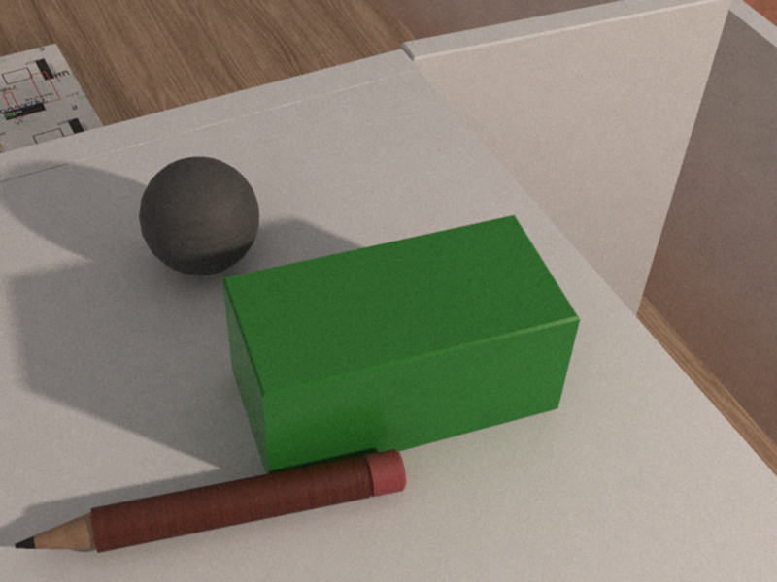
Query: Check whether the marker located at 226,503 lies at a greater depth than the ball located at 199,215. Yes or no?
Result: No.
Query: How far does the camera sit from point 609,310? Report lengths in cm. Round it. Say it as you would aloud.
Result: Thirty-seven centimetres.
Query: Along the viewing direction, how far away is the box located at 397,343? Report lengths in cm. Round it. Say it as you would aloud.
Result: Thirty centimetres.
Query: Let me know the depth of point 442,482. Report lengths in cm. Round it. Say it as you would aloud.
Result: Thirty-two centimetres.
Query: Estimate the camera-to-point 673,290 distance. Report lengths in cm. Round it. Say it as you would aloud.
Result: One hundred eleven centimetres.
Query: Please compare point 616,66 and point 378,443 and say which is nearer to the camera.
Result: Point 378,443.
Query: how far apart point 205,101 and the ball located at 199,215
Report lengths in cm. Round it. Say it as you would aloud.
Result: Eleven centimetres.
